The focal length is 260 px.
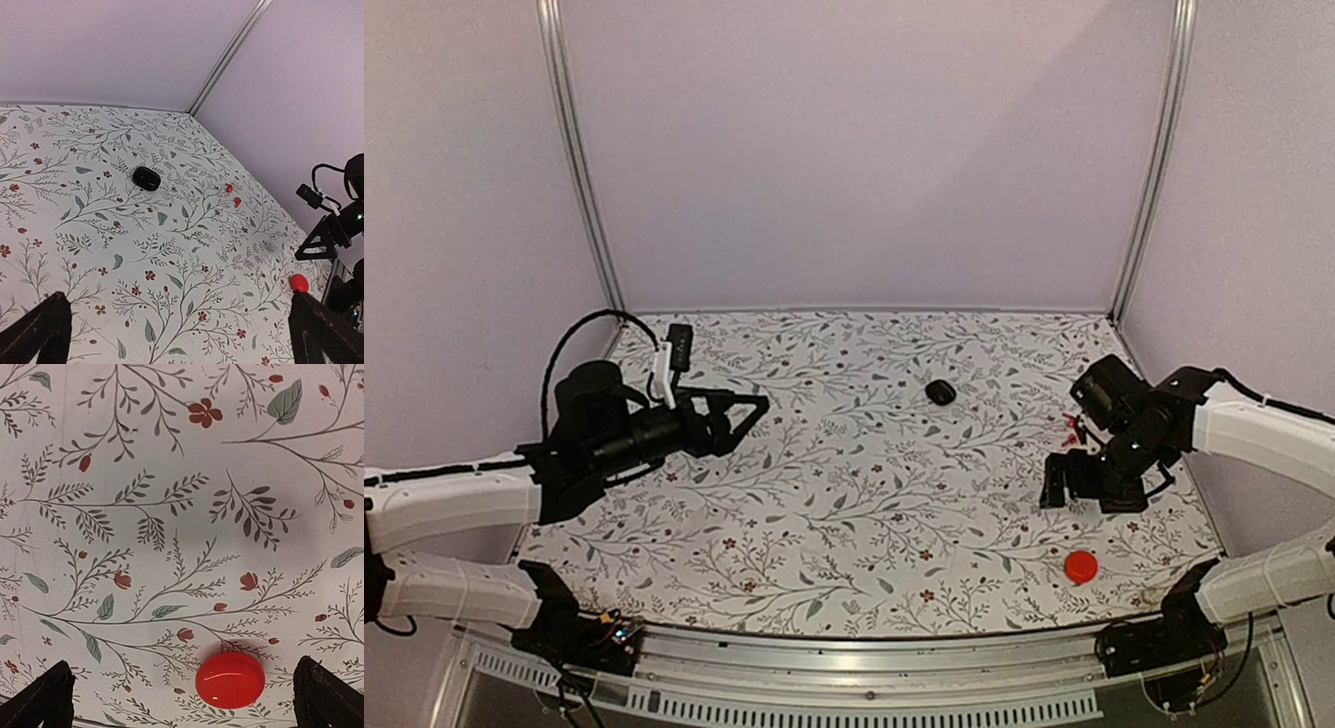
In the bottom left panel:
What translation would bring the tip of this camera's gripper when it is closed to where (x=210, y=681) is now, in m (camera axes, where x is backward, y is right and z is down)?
(-0.061, 0.019, 0.038)

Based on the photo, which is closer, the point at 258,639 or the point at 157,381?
the point at 157,381

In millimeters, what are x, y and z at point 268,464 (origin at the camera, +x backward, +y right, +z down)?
(-137, 50, -46)

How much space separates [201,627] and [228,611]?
0.071 feet

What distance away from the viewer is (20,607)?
18.7 centimetres

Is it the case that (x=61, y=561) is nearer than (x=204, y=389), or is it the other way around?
(x=204, y=389)

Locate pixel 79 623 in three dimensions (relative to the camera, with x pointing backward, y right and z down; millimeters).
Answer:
(-180, -78, 59)

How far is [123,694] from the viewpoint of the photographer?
0.194 metres

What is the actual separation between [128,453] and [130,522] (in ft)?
0.137

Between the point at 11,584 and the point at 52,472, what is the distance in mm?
102

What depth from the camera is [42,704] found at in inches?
2.67

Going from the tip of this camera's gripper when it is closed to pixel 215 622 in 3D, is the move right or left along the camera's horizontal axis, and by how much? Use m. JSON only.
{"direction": "right", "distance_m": 0.021}

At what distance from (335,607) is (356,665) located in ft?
0.216

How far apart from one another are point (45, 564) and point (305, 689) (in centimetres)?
17.9

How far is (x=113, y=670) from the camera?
0.616ft

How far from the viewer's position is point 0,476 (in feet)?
0.527

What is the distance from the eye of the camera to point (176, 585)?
6.38 inches

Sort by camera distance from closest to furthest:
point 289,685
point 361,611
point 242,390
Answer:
1. point 242,390
2. point 361,611
3. point 289,685

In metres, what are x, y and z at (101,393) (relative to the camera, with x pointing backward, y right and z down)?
(-0.138, -0.050, -0.096)

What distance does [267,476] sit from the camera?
0.139 metres

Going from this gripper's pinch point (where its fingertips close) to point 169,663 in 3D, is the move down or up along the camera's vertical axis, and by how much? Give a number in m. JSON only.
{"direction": "down", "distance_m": 0.035}

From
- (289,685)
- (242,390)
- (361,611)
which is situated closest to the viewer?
(242,390)

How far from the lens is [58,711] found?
7.8cm

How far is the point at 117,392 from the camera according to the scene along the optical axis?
137 mm

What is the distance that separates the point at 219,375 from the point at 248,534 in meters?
0.096

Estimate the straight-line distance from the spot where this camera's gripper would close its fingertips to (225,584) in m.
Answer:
0.075

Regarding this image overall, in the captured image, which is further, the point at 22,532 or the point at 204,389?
the point at 22,532
